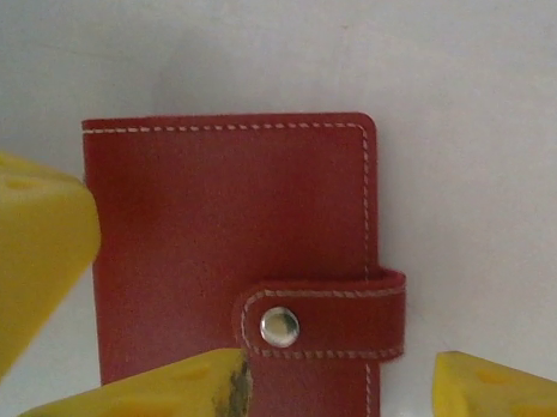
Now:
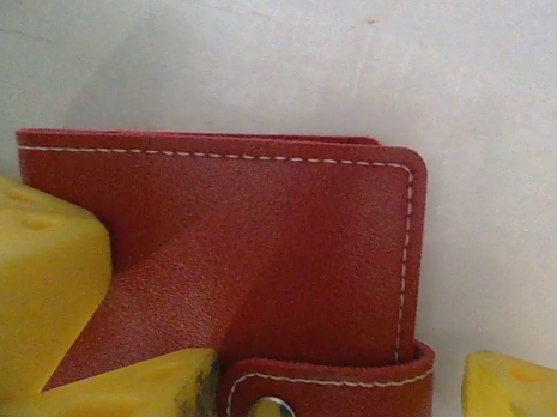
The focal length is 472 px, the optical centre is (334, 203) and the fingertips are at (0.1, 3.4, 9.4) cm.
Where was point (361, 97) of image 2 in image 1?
[342, 85]
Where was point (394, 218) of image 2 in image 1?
[355, 165]
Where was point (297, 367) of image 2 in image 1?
[296, 283]
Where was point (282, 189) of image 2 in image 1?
[272, 150]
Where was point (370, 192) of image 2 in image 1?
[336, 146]
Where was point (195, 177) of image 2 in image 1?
[211, 146]
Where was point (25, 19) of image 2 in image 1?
[98, 41]
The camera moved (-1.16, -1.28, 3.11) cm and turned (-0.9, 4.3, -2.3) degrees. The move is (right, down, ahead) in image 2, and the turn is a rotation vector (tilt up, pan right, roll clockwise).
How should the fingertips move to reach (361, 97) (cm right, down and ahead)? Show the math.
Match in image 1: (342, 85)
Lens distortion: small
Without the rotation = (342, 85) rotated by (0.9, -4.3, 2.3) degrees = (311, 77)
Disparity in x = 311 − 361 = -50 px
Pixels from centre = 311 − 334 = -23 px
Depth = (focal length × move right − pixels from centre × move ahead) / disparity = (472 × (-1.16) − (-23) × 3.11) / (-50) = (-547.52 − (-71.53)) / (-50) = -475.99 / (-50) = 9.5 cm
Right of the camera = (x − centre x) × depth / focal length = (361 − 334) × 9.5 / 472 = 0.5 cm
Down from the camera = (y − centre y) × depth / focal length = (97 − 203) × 9.5 / 472 = -2.1 cm
From the fingertips = (right, down, depth) − fingertips = (0.5, -2.1, 9.5) − (0.1, 3.4, 9.4) = (0.4, -5.5, 0.1) cm
Between the fingers? no
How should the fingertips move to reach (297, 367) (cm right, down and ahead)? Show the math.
Match in image 1: (296, 283)
Lens distortion: small
Without the rotation = (296, 283) rotated by (0.9, -4.3, 2.3) degrees = (257, 274)
Disparity in y = 274 − 367 = -93 px
Pixels from centre = 274 − 203 = 71 px
Depth = (focal length × move down − pixels from centre × move ahead) / disparity = (472 × (-1.28) − 71 × 3.11) / (-93) = (-604.16 − 220.81) / (-93) = -824.97 / (-93) = 8.9 cm
Right of the camera = (x − centre x) × depth / focal length = (297 − 334) × 8.9 / 472 = -0.7 cm
Down from the camera = (y − centre y) × depth / focal length = (367 − 203) × 8.9 / 472 = 3.1 cm
From the fingertips = (right, down, depth) − fingertips = (-0.7, 3.1, 8.9) − (0.1, 3.4, 9.4) = (-0.8, -0.3, -0.5) cm
Between the fingers? yes
